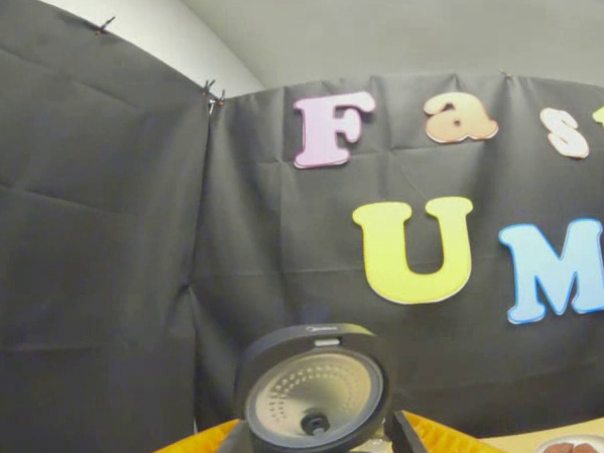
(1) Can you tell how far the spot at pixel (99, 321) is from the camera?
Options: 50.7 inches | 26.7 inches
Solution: 26.7 inches
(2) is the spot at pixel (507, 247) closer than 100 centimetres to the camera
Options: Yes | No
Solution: Yes
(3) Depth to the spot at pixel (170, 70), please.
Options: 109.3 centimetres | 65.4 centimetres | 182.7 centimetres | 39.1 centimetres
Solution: 109.3 centimetres
